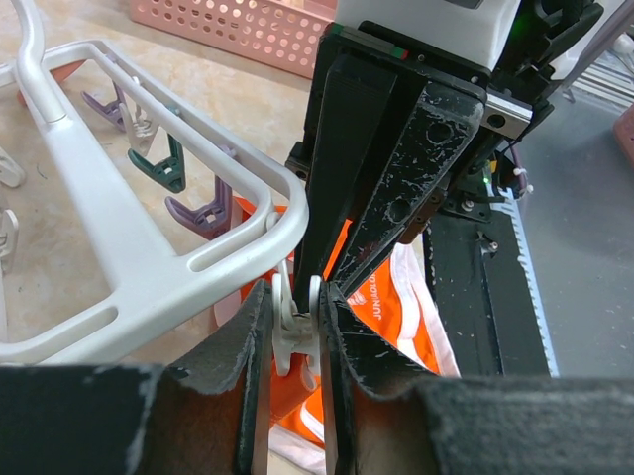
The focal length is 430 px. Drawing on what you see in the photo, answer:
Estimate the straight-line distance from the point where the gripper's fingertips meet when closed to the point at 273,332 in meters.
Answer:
0.02

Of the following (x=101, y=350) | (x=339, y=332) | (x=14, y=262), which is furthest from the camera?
(x=14, y=262)

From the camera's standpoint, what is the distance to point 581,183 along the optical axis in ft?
2.02

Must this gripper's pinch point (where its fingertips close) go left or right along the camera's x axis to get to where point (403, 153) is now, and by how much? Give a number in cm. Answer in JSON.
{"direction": "right", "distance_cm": 3.7}

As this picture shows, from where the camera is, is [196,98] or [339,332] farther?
[196,98]

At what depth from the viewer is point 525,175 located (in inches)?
22.69

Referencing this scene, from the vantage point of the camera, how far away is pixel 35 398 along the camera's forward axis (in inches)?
1.22

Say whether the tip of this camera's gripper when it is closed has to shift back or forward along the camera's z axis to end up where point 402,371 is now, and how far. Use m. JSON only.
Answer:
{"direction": "back", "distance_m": 0.074}

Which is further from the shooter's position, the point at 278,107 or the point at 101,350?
the point at 278,107

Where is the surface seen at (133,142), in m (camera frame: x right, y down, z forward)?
(-0.145, -0.075, 0.330)

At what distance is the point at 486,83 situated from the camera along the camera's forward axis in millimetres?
150

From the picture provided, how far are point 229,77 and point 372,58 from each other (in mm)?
389

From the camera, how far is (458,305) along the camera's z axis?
421 mm

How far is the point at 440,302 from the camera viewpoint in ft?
1.37

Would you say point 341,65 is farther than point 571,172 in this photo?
No

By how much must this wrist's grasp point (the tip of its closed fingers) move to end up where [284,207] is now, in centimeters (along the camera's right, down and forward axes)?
(-0.6, -3.1, 1.7)

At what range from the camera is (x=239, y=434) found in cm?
7.6

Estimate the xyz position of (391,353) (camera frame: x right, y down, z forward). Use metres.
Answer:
(0.015, 0.023, 0.087)

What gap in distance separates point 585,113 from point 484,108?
0.74 meters

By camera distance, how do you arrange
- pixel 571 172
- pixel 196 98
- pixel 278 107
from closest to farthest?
pixel 196 98 → pixel 278 107 → pixel 571 172

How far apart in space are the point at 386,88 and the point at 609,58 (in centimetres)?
102.5

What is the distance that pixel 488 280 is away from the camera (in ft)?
1.47

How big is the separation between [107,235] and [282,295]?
0.229 feet

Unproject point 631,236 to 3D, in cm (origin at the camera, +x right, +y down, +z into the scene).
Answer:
(41.6, -0.2, 58.2)

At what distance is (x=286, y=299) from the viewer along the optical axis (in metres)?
0.15

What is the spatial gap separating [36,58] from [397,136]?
20.0 centimetres

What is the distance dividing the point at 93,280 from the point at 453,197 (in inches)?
14.83
